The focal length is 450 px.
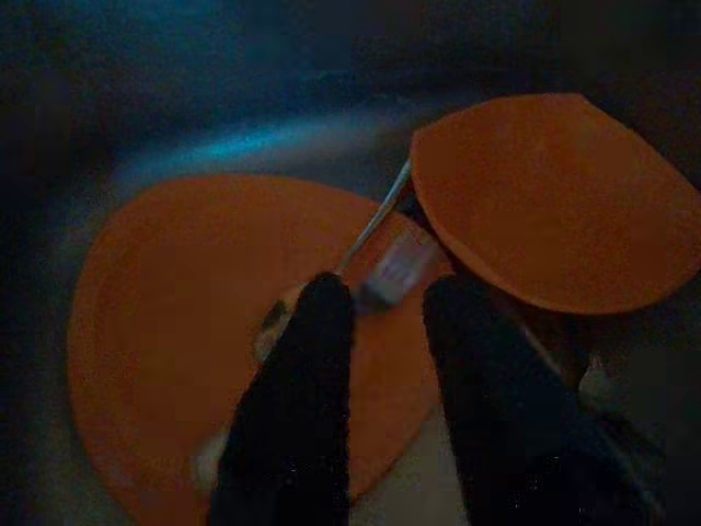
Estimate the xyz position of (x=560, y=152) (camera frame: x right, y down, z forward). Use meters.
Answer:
(0.152, -0.082, 0.323)

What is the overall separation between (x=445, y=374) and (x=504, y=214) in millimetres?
251

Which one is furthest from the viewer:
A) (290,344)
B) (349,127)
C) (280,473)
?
(349,127)

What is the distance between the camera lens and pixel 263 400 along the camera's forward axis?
6.5cm

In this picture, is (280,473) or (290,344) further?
(290,344)

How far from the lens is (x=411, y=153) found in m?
0.29

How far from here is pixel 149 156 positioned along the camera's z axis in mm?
302

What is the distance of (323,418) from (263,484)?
12mm

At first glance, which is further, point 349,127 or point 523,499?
point 349,127

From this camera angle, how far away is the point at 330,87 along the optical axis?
331 millimetres

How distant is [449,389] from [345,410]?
2.1 cm

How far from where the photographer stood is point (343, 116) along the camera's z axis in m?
0.34

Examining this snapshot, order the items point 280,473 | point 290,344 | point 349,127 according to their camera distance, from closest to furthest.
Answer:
point 280,473, point 290,344, point 349,127

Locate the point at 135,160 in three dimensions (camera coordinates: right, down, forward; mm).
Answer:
(-145, -70, 298)

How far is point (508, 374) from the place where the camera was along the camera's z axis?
2.60 inches

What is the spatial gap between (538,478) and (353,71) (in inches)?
12.71

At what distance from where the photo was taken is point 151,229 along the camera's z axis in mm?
277

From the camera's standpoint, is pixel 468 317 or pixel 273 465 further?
pixel 468 317

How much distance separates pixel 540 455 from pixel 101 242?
27.9 cm

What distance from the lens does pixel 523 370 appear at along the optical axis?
0.218ft

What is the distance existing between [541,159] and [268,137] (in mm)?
201

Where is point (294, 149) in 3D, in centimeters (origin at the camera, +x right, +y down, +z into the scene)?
(-4.4, -8.6, 33.4)

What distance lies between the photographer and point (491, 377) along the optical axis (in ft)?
0.22
